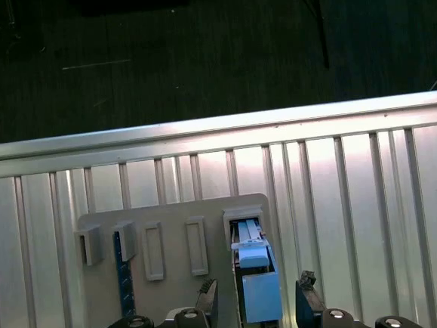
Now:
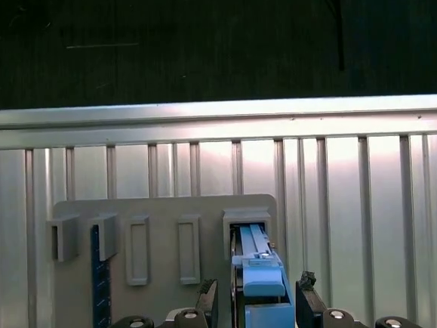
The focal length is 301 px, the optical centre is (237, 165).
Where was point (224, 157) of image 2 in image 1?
[220, 165]
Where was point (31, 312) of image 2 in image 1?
[66, 312]
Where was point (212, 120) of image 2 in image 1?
[207, 134]
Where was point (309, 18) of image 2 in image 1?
[292, 22]
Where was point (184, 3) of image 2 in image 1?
[171, 17]
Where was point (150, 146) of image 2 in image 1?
[156, 160]
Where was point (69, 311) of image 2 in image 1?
[98, 308]
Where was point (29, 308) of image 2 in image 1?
[64, 309]
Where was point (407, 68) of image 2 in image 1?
[389, 61]
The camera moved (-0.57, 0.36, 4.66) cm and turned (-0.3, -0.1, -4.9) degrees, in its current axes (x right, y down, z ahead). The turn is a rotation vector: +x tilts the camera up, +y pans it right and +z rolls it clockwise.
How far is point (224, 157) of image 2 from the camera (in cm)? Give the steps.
In image 1: (220, 165)
Lens distortion: small
Corrected for the turn = (220, 165) rotated by (0.3, 0.1, 4.9) degrees = (221, 162)
Parallax in y = 162 - 157 = 5 px, too small to triangulate
Estimated depth ≈ 28.1 cm
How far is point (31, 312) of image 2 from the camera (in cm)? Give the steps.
In image 1: (66, 312)
Lens distortion: small
Corrected for the turn = (66, 312) rotated by (0.3, 0.1, 4.9) degrees = (55, 295)
Parallax in x = 55 - 31 = 24 px
Pixels from centre = 55 - 237 = -182 px
Depth = (focal length · move right - pixels from centre · move ahead) / parallax = (301 · (-0.57) - (-182) · 4.66) / 24 = (-171.57 - (-848.12)) / 24 = 676.55 / 24 = 28.2 cm
